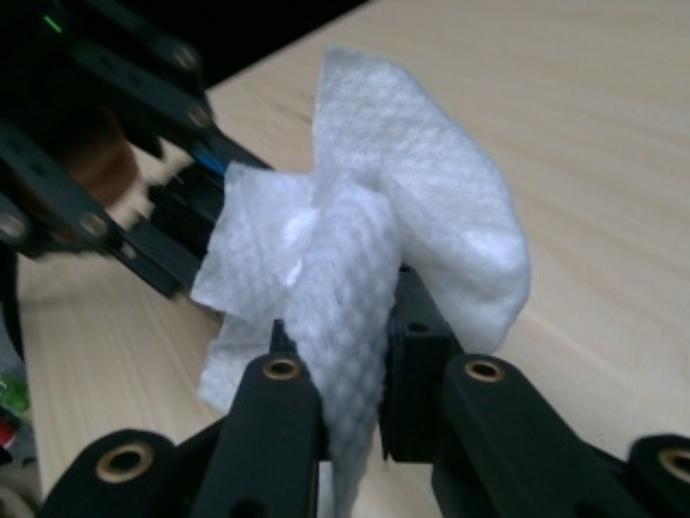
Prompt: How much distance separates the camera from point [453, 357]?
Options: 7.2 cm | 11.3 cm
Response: 7.2 cm

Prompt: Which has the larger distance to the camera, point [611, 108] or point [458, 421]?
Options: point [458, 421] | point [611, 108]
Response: point [611, 108]

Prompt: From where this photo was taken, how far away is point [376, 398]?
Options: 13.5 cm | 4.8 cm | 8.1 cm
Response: 8.1 cm

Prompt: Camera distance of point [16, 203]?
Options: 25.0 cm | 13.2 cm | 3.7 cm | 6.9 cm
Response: 13.2 cm

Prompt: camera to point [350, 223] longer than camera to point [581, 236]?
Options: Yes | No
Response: No

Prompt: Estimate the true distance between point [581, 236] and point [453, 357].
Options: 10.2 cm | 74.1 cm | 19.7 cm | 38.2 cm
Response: 19.7 cm

